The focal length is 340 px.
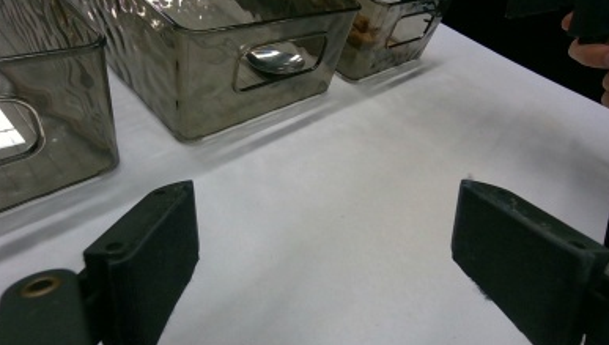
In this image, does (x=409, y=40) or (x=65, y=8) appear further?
(x=409, y=40)

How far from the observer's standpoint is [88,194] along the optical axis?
177mm

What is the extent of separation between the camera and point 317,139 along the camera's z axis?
260 mm

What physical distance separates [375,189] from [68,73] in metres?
0.184

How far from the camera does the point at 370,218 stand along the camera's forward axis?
219mm

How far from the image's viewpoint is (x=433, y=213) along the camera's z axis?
23.7 centimetres

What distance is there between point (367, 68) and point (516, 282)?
286 millimetres

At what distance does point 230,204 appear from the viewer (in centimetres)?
19.8

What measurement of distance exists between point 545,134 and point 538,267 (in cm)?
36.8

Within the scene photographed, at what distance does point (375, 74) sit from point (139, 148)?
24.6 centimetres

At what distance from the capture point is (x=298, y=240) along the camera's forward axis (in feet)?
0.630

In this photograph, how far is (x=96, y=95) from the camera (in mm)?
153

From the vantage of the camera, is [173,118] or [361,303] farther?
[173,118]

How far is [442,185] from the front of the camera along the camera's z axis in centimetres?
26.1

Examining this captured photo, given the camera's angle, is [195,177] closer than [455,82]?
Yes

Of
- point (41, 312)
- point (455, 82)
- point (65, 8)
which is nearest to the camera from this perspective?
point (41, 312)

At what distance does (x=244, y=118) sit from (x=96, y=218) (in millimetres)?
114

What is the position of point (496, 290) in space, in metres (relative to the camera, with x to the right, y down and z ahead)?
(0.047, 0.029, 0.084)

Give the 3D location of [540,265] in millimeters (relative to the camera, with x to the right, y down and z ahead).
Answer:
(49, 19, 72)

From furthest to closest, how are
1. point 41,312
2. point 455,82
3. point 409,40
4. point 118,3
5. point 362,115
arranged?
point 455,82 → point 409,40 → point 362,115 → point 118,3 → point 41,312

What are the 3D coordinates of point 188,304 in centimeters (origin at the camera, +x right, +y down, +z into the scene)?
(-5.3, 6.0, 15.2)

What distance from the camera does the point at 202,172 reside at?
208mm

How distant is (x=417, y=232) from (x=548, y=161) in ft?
0.658
